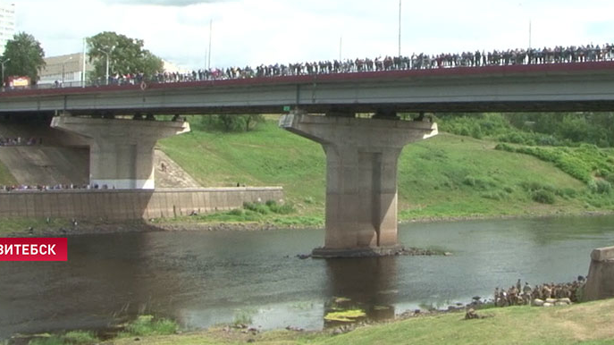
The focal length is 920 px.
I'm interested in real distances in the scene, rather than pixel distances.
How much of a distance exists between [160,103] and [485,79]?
31378 mm

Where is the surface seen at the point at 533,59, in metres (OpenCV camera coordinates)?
(12.23, -6.12, 49.81)

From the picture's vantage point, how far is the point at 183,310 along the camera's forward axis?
41651 millimetres

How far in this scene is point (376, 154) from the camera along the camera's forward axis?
64.3 meters

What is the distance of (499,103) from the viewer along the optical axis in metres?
52.4

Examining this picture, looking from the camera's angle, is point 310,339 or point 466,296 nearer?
point 310,339

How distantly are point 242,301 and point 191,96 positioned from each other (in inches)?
1212

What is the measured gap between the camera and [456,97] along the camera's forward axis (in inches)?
2133

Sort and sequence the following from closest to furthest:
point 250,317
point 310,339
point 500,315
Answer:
point 500,315
point 310,339
point 250,317

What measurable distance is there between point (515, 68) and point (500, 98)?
10.8 ft

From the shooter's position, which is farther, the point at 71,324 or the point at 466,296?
the point at 466,296

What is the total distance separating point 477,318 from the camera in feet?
87.8

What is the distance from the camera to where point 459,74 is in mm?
52059

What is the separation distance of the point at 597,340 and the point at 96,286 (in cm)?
3256

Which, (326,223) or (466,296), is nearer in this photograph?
(466,296)

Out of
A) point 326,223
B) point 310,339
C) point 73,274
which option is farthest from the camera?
point 326,223

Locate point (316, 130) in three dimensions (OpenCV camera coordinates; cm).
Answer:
(67, -288, 6260)

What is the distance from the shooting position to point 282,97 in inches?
2529

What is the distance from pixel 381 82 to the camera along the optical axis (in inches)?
2270

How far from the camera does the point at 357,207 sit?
63.4m

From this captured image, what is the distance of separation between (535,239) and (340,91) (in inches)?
969

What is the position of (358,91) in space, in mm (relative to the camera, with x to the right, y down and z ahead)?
(3328, -5192, 59275)

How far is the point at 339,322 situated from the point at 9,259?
99.1 feet
